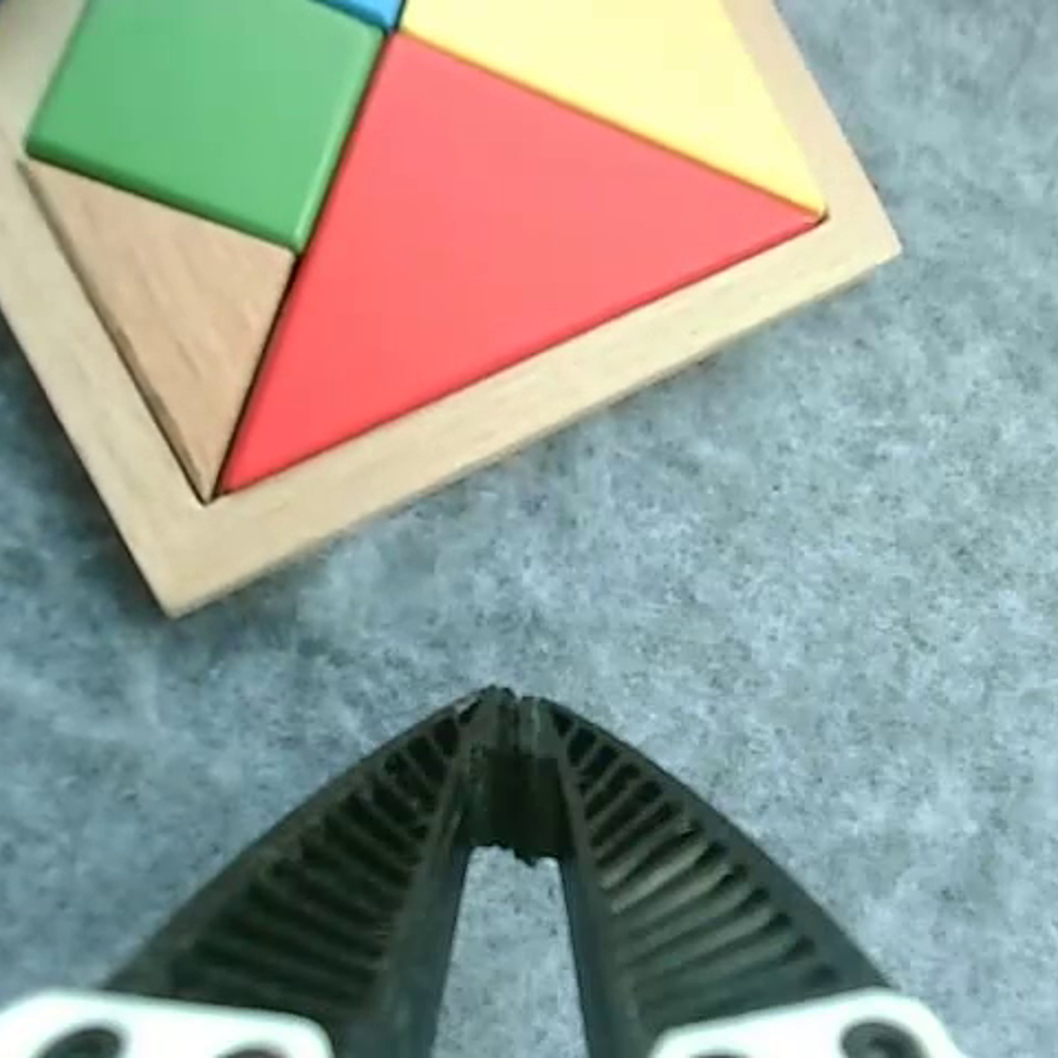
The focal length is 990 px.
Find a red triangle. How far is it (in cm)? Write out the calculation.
Location: (497, 221)
Edges: (383, 51), (523, 358)
Size in the image = sqrt((523 - 383)^2 + (358 - 51)^2) = 337 px
Real size: about 4.6 cm
Depth = focal length * real size / size in the image = 990 * 4.6 / 337 = 13.5 cm
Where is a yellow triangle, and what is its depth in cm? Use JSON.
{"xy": [657, 67], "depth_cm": 14.9}
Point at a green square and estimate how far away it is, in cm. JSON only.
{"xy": [212, 109], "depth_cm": 12.9}
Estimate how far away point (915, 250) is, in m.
0.169
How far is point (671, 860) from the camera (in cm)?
9.4
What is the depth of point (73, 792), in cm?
12.3
